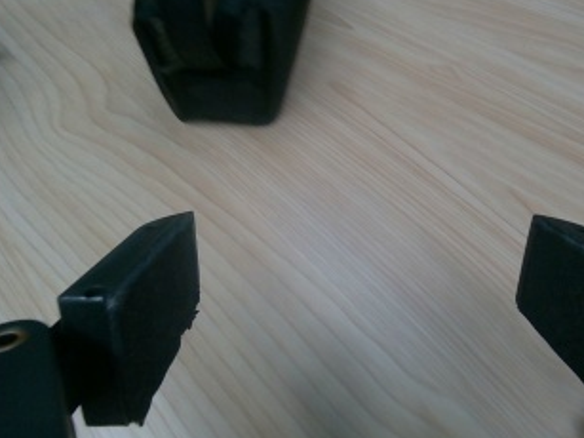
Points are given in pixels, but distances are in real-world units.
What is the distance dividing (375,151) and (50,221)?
6.10 inches

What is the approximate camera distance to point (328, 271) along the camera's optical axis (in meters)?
0.166

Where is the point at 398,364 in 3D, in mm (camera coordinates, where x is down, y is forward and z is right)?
(50, 141, 37)

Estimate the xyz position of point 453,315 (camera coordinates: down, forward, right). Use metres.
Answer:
(0.036, 0.150, 0.060)

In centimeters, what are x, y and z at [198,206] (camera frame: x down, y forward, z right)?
(-0.6, 19.1, -4.2)

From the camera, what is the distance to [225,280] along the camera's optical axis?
0.166 meters

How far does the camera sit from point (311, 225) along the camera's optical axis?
0.180 meters

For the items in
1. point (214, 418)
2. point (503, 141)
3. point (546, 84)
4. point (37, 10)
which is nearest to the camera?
point (214, 418)

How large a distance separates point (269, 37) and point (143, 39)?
0.056m

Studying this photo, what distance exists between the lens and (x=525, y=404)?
0.130 m

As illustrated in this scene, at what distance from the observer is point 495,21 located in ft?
0.905

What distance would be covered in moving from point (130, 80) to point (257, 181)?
0.391ft

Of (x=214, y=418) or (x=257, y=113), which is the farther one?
(x=257, y=113)

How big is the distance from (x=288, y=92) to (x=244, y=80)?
4.7cm

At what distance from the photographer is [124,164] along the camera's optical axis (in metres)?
0.211

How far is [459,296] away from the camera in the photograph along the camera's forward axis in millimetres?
155

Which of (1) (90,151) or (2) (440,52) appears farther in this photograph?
(2) (440,52)

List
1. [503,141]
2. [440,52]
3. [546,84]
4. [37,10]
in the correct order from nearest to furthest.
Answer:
[503,141] → [546,84] → [440,52] → [37,10]

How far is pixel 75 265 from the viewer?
0.176 meters

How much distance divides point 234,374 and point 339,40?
0.218 m

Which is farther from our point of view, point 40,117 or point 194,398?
point 40,117

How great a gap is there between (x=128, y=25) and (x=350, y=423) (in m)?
0.294

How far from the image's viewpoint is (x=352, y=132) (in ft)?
0.706
